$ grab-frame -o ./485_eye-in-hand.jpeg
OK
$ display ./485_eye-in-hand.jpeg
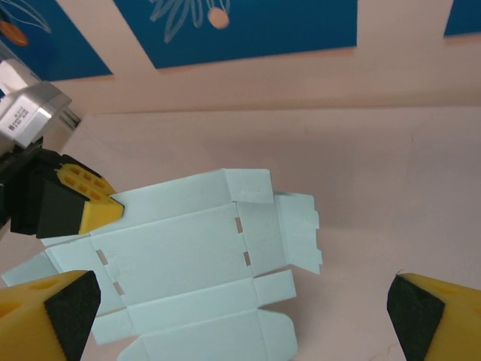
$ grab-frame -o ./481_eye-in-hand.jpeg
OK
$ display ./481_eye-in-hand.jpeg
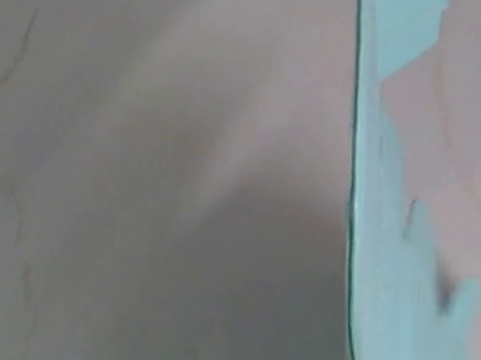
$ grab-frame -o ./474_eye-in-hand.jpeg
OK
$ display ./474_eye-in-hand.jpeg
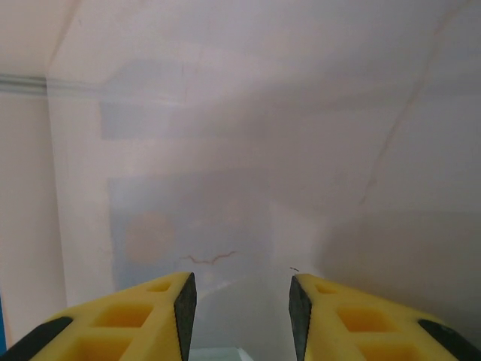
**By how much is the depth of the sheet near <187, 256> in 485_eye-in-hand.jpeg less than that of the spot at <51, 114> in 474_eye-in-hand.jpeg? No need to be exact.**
35 centimetres

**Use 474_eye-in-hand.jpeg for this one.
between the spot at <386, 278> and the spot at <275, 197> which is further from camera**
the spot at <275, 197>

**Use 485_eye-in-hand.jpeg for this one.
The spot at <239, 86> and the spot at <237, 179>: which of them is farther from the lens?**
the spot at <239, 86>

